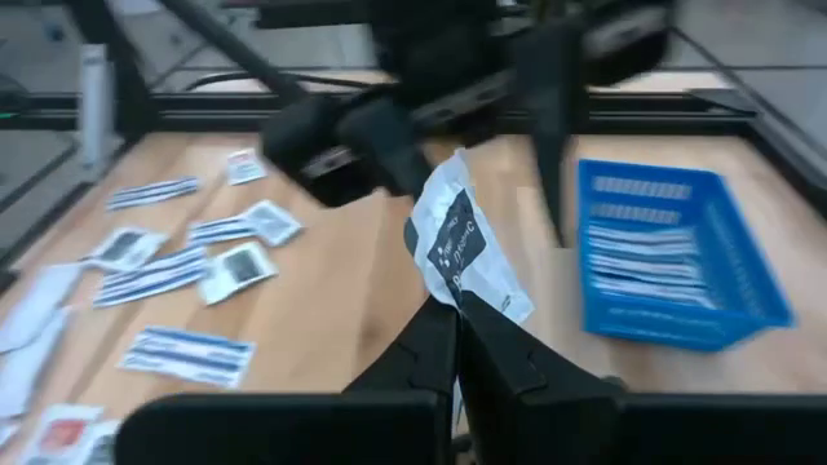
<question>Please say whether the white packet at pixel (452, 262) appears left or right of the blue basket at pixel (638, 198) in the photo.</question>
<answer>left</answer>
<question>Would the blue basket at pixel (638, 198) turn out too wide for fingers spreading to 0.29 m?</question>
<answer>no</answer>
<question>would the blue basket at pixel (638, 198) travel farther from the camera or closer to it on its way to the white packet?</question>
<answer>closer</answer>
